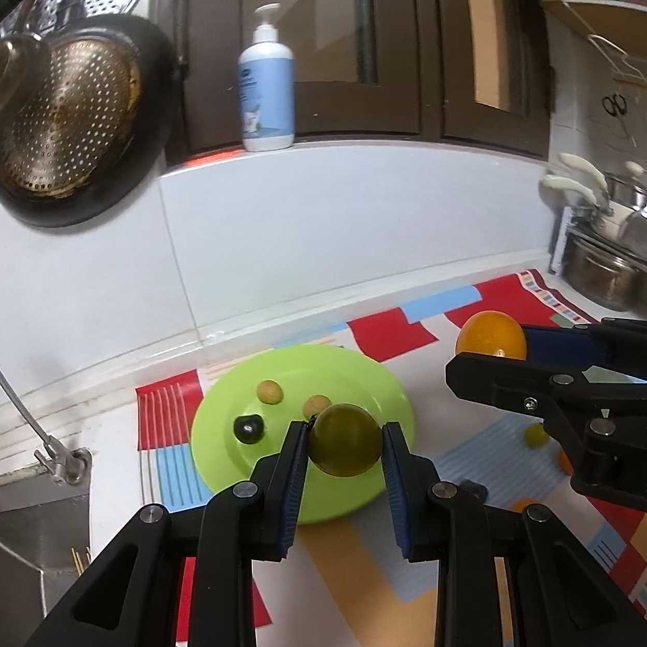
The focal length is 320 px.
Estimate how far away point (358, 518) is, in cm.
23.2
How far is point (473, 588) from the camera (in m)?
0.045
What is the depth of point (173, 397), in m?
0.325
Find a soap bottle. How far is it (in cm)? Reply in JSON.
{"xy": [264, 82], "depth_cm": 22.8}
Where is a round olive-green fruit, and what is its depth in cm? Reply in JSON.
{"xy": [344, 439], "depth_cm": 10.8}
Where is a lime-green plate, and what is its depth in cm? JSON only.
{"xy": [223, 413], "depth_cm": 30.6}
